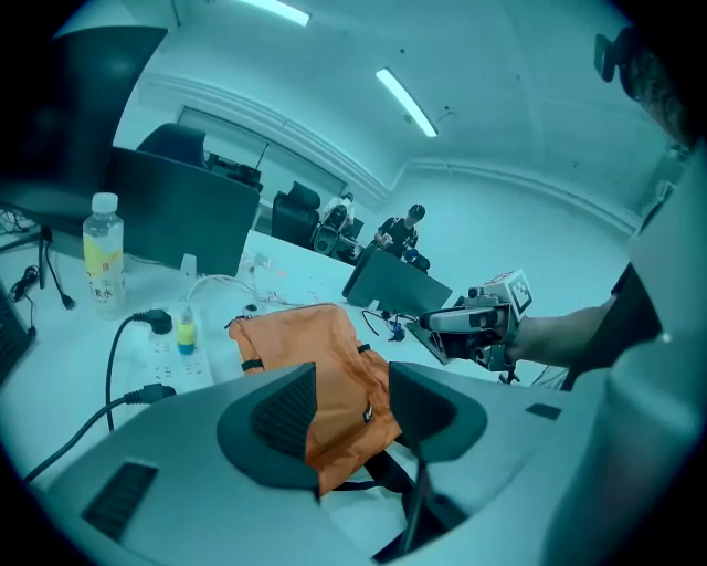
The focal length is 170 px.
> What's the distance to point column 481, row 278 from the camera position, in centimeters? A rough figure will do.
184
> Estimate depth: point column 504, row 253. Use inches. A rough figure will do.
65
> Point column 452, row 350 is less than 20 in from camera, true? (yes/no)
Yes.
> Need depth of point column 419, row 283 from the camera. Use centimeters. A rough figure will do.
79
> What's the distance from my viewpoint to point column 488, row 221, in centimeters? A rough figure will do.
183
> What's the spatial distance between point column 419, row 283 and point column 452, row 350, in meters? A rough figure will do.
0.57
